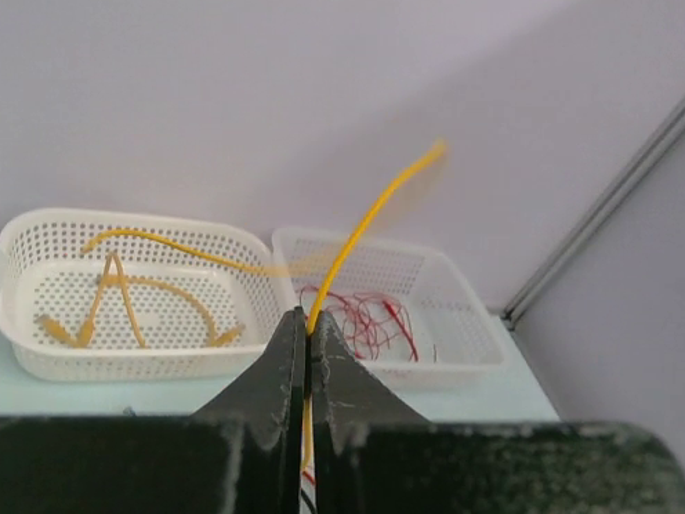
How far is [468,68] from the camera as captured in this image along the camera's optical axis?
732 mm

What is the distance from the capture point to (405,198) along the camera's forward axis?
86.3 cm

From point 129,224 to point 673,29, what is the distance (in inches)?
31.92

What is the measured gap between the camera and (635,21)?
75.3 centimetres

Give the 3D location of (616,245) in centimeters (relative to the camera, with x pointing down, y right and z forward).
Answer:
(-2.0, 48.2, 97.0)

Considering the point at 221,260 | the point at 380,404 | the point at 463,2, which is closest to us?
the point at 380,404

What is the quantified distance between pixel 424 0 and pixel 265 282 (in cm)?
42.3

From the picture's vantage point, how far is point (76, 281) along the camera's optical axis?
70.7 cm

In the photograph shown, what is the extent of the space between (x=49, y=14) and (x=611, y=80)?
75.1 centimetres

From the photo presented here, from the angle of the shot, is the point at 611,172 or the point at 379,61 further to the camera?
the point at 611,172

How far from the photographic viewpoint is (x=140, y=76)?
0.620 m

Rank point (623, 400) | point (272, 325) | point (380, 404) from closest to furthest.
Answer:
point (380, 404), point (272, 325), point (623, 400)

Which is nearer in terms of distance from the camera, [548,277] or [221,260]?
[221,260]

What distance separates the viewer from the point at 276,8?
611 millimetres

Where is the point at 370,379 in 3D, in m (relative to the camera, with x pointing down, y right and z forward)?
(0.022, 0.005, 0.097)

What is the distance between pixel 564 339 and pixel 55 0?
968 mm

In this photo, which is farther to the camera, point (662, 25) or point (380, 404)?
point (662, 25)

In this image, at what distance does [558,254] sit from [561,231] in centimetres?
5.3

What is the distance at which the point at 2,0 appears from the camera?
530mm

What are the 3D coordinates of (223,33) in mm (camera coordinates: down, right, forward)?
(-257, -138, 614)

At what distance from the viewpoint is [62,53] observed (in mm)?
579

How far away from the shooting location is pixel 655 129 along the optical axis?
35.62 inches
